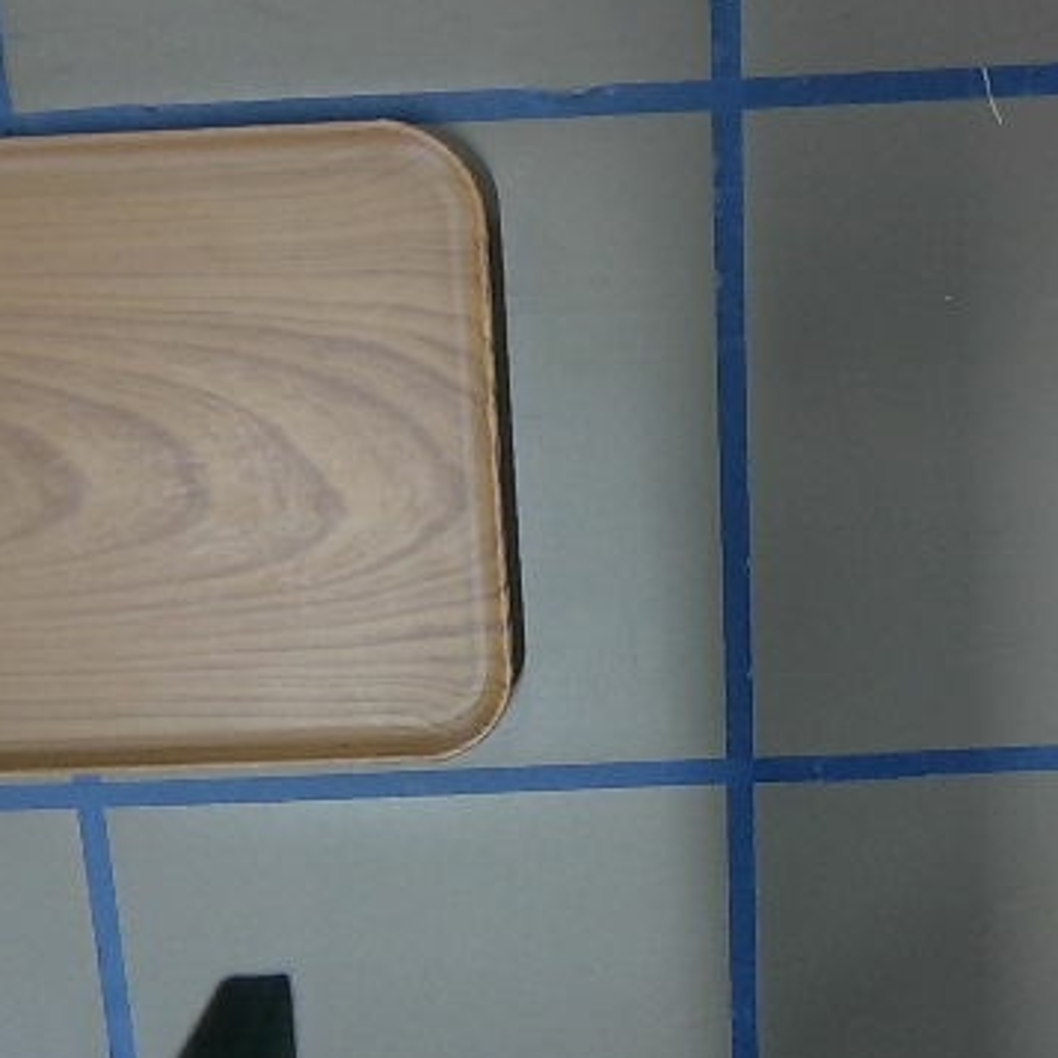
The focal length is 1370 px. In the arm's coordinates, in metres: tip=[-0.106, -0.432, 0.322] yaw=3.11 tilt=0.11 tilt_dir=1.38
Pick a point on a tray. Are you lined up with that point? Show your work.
Tray: at (72, 448)
Spot straight below the gripper: (649, 476)
Error right in the image ≈ -0.201 m
Error up in the image ≈ 0.011 m
Image right, in the arm's axes = (cos(yaw), sin(yaw)) = (cos(3.11), sin(3.11)) = (-1.000, 0.032)
Image up, in the arm's axes = (-sin(yaw), cos(yaw)) = (-0.032, -1.000)
Move = error right × image right + error up × image up = -0.201 × (-1.000, 0.032) + 0.011 × (-0.032, -1.000) = (0.201, -0.017) m
Target = tip + move = (-0.106, -0.432) + (0.201, -0.017) = (0.095, -0.449) m
Distance to move = √(0.201² + (-0.017)²) = 0.202 m
Lined up (within 0.02 m)? 0.202 ≥ 0.02, so no
